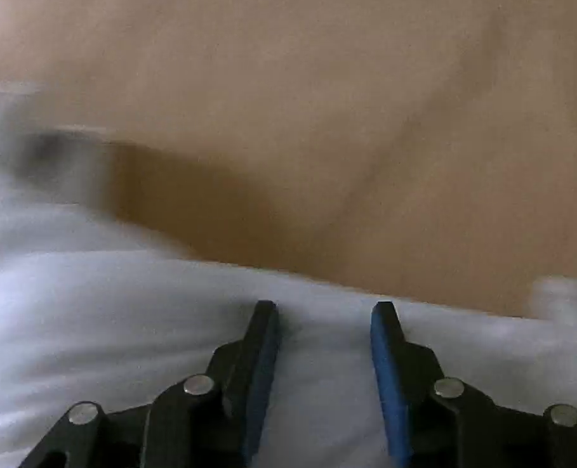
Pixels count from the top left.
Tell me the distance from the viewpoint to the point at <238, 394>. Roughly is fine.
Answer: 0.08 m
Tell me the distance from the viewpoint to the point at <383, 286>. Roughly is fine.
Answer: 0.15 m
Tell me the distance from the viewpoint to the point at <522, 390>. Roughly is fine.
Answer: 0.10 m
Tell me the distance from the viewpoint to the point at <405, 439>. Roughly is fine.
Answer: 0.07 m
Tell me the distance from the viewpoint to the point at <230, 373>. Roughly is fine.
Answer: 0.09 m
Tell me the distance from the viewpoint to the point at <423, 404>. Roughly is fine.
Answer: 0.08 m
